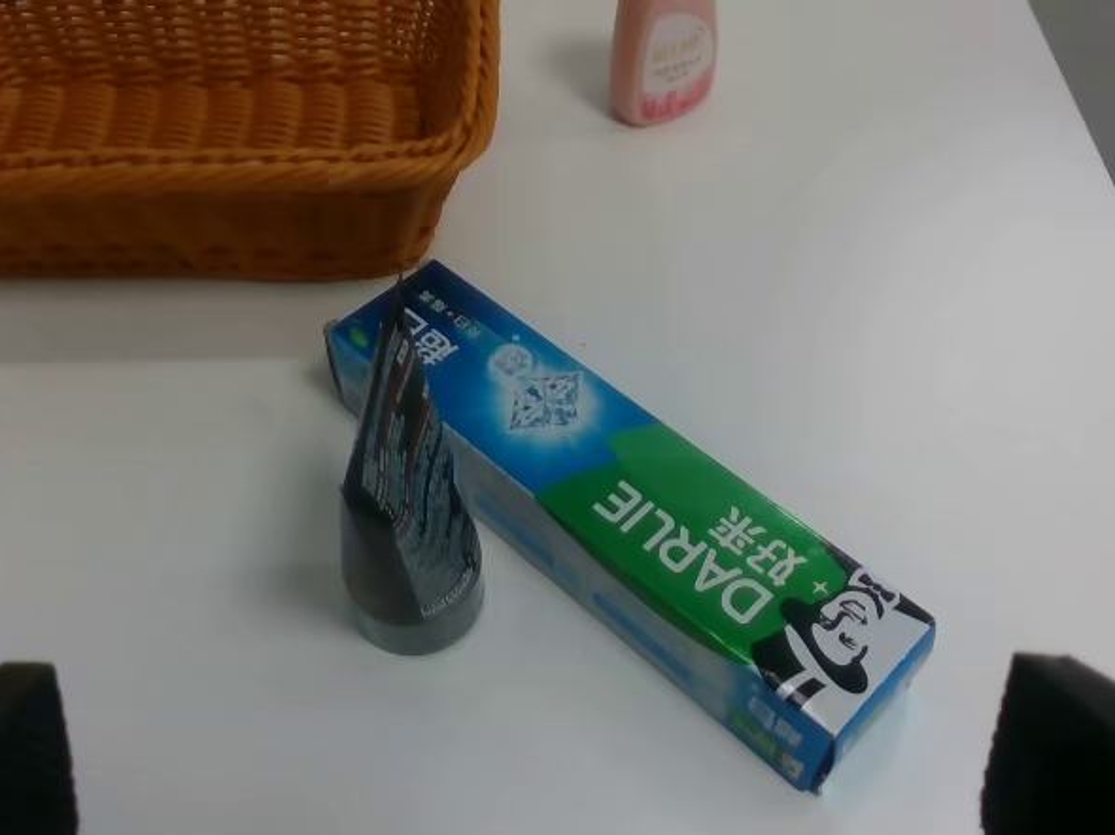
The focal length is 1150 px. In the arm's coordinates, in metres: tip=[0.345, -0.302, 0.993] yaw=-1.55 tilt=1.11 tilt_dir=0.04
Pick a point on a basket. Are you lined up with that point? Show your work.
Basket: at (189, 208)
Where the gripper would land if lowered straight down: below the picture
Gap right in the picture ≈ -0.126 m
Gap up in the picture ≈ 0.312 m
Picture right, in the arm's axes = (cos(yaw), sin(yaw)) = (cos(-1.55), sin(-1.55)) = (0.021, -1.000)
Picture up, in the arm's axes = (-sin(yaw), cos(yaw)) = (1.000, 0.021)
Move = gap right * picture right + gap up * picture up = -0.126 * (0.021, -1.000) + 0.312 * (1.000, 0.021) = (0.309, 0.133) m
Goal = tip + move = (0.345, -0.302) + (0.309, 0.133) = (0.654, -0.169) m
Length of the move = sqrt(0.309^2 + 0.133^2) = 0.336 m
Lined up (within 0.02 m)? 0.336 >= 0.02, so no
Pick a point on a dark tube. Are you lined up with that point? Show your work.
Dark tube: at (409, 541)
Where the gripper would land if lowered straight down: below the picture
Gap right in the picture ≈ -0.032 m
Gap up in the picture ≈ 0.143 m
Picture right, in the arm's axes = (cos(yaw), sin(yaw)) = (cos(-1.55), sin(-1.55)) = (0.021, -1.000)
Picture up, in the arm's axes = (-sin(yaw), cos(yaw)) = (1.000, 0.021)
Move = gap right * picture right + gap up * picture up = -0.032 * (0.021, -1.000) + 0.143 * (1.000, 0.021) = (0.142, 0.035) m
Goal = tip + move = (0.345, -0.302) + (0.142, 0.035) = (0.487, -0.267) m
Length of the move = sqrt(0.142^2 + 0.035^2) = 0.146 m
Lined up (within 0.02 m)? 0.146 >= 0.02, so no
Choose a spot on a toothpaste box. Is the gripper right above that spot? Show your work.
Toothpaste box: at (662, 529)
Where the gripper would land if lowered straight down: below the picture
Gap right in the picture ≈ 0.048 m
Gap up in the picture ≈ 0.172 m
Picture right, in the arm's axes = (cos(yaw), sin(yaw)) = (cos(-1.55), sin(-1.55)) = (0.021, -1.000)
Picture up, in the arm's axes = (-sin(yaw), cos(yaw)) = (1.000, 0.021)
Move = gap right * picture right + gap up * picture up = 0.048 * (0.021, -1.000) + 0.172 * (1.000, 0.021) = (0.173, -0.044) m
Goal = tip + move = (0.345, -0.302) + (0.173, -0.044) = (0.518, -0.346) m
Length of the move = sqrt(0.173^2 + (-0.044)^2) = 0.179 m
Lined up (within 0.02 m)? 0.179 >= 0.02, so no
